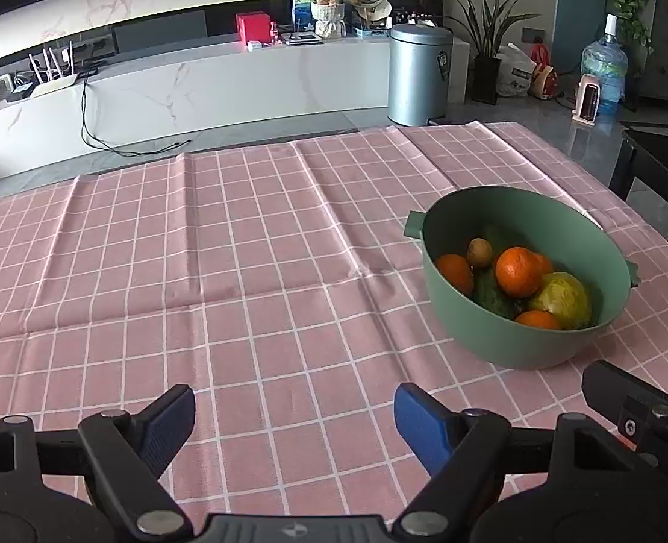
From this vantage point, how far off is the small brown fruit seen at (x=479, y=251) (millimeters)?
383 millimeters.
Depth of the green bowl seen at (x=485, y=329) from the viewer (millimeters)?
312 millimeters.
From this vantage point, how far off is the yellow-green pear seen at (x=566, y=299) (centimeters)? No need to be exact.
34 centimeters.
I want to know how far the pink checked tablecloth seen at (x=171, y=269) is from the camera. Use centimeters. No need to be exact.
45 centimeters.
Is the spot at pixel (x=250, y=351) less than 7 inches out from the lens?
No.
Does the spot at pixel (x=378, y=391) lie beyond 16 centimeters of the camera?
Yes.
